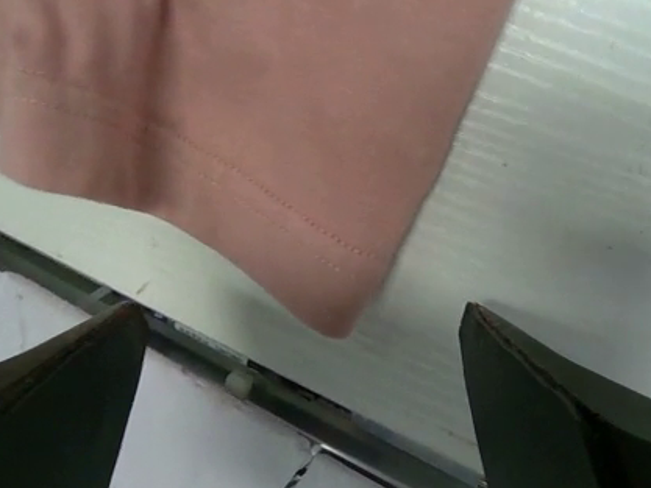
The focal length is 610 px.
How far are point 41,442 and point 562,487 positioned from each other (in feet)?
0.259

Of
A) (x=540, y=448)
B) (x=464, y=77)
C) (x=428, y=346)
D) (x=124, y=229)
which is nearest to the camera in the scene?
(x=540, y=448)

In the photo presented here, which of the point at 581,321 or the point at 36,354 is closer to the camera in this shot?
the point at 36,354

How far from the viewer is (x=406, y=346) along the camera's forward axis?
0.552 ft

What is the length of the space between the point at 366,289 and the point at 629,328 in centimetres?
6.6

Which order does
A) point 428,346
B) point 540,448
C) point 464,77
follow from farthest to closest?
point 428,346 → point 464,77 → point 540,448

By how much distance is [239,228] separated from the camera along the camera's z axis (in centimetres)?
17.5

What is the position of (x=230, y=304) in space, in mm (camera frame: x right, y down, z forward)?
(-29, 19, 188)

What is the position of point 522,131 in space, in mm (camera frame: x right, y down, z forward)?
(44, -25, 138)

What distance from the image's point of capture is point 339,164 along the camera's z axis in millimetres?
157

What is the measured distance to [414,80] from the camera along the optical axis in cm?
14.2

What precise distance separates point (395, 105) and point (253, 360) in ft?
0.311

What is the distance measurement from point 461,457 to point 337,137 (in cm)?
9.7

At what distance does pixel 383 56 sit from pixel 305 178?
0.038 m

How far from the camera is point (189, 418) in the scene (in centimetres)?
20.7

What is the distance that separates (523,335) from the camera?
119mm

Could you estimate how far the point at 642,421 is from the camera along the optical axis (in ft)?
0.257

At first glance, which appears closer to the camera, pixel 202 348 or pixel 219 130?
pixel 219 130

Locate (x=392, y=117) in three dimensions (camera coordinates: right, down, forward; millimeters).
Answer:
(16, -30, 147)

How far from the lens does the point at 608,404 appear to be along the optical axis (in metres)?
0.086

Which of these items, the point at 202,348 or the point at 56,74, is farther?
the point at 202,348

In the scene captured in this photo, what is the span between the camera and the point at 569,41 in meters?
0.128

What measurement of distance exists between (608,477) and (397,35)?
0.104m
